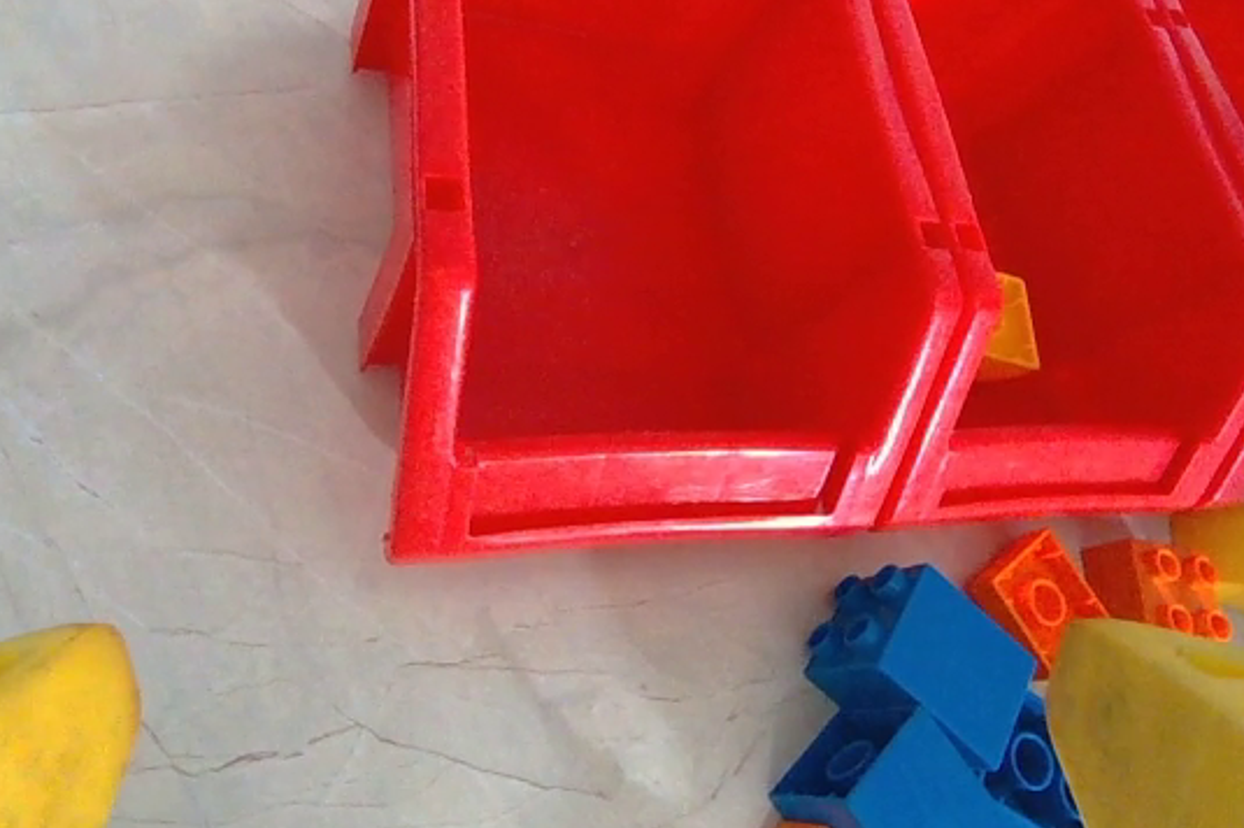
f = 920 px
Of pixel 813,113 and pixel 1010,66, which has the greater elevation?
It's pixel 813,113.
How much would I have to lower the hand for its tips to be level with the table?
The drop is 123 millimeters.
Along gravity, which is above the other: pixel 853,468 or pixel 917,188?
It's pixel 917,188.
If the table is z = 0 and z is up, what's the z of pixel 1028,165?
It's 28 millimeters up.
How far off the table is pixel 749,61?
It's 42 millimeters up.
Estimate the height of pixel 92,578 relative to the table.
Its height is 0 millimeters.
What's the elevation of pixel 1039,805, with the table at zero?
It's 21 millimeters up.
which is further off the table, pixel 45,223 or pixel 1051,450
It's pixel 1051,450.
